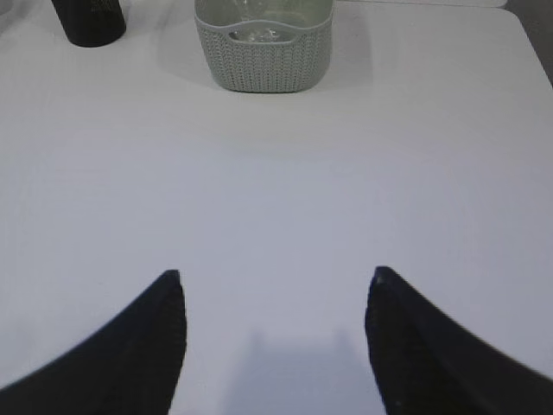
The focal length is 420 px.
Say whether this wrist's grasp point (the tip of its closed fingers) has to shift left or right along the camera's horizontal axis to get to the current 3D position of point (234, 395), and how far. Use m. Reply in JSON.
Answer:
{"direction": "left", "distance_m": 0.030}

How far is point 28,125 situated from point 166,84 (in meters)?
0.157

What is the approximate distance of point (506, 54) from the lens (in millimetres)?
552

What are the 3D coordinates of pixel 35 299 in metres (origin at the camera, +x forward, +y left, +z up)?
(0.348, 0.197, -0.088)

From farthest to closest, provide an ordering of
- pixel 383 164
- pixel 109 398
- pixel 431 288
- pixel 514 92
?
pixel 514 92, pixel 383 164, pixel 431 288, pixel 109 398

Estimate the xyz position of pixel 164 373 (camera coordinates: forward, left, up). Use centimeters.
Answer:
(9.8, 2.6, -4.2)

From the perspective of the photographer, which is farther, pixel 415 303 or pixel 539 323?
pixel 539 323

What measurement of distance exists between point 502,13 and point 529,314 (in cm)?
45.8

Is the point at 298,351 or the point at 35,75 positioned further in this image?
the point at 35,75

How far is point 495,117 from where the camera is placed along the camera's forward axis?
1.579 ft

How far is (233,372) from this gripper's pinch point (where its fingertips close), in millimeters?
224

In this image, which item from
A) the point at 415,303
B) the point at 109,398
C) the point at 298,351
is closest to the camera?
the point at 109,398

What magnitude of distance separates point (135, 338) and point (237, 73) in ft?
1.418

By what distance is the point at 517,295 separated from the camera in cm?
35.3

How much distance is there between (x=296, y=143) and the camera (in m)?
0.456

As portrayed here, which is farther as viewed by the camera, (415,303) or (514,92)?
(514,92)

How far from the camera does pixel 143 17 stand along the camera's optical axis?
60.5 centimetres

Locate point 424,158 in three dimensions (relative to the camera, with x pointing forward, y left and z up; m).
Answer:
(0.443, -0.153, 0.034)

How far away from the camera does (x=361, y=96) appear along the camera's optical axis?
1.651 ft

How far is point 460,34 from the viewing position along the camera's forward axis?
57.9cm

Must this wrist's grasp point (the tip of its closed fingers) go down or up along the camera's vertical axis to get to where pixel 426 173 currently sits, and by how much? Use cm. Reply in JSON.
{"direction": "up", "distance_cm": 4.3}

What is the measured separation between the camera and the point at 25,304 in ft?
1.133

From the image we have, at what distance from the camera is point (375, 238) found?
0.385m

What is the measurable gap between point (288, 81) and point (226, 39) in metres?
0.088

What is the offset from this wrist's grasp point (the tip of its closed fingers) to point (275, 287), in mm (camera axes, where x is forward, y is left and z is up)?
(234, 1, -55)

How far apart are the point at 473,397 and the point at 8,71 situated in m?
0.618

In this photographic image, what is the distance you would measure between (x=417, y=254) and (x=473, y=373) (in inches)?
12.58
